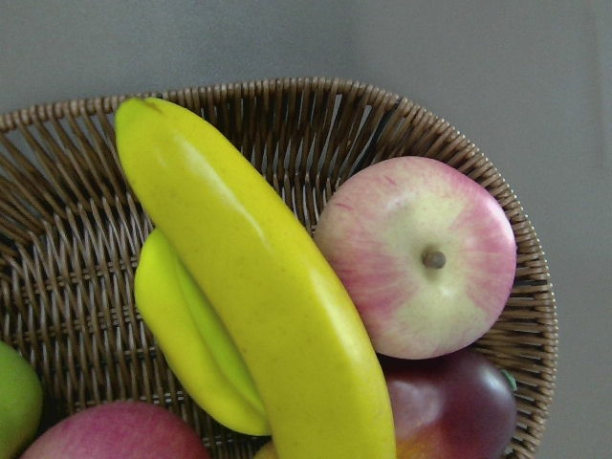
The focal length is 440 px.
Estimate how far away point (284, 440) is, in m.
0.143
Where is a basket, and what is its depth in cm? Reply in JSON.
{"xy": [287, 105], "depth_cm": 20.8}
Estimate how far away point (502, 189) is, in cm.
21.2
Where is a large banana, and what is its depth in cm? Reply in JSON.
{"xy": [257, 287], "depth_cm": 13.7}
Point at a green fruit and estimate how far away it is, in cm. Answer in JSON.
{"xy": [14, 402], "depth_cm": 16.7}
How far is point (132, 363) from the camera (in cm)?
21.5
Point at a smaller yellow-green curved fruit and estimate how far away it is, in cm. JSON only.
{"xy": [187, 335], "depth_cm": 16.7}
